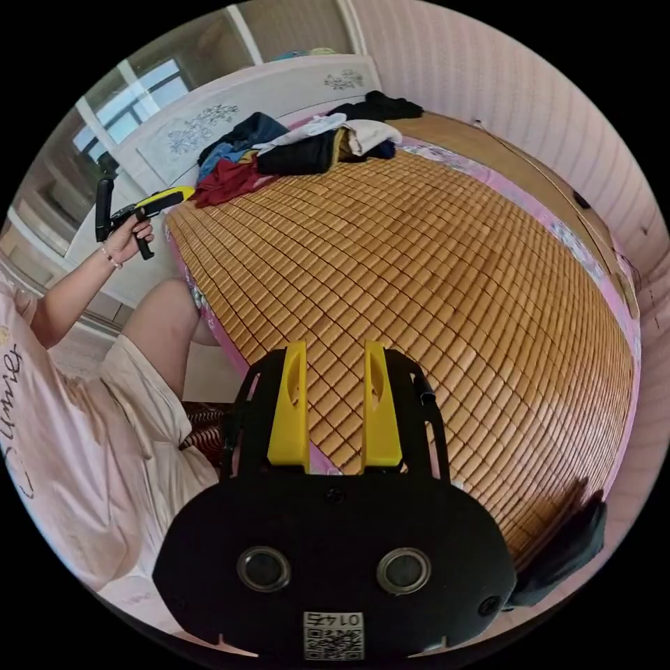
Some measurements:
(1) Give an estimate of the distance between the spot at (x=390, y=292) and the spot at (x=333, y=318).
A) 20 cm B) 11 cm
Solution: B)
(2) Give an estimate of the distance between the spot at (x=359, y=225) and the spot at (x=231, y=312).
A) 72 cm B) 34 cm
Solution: B)
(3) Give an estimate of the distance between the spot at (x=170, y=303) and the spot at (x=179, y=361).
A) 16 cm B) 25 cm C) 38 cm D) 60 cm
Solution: A)
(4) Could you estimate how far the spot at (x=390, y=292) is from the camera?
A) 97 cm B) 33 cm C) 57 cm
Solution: B)
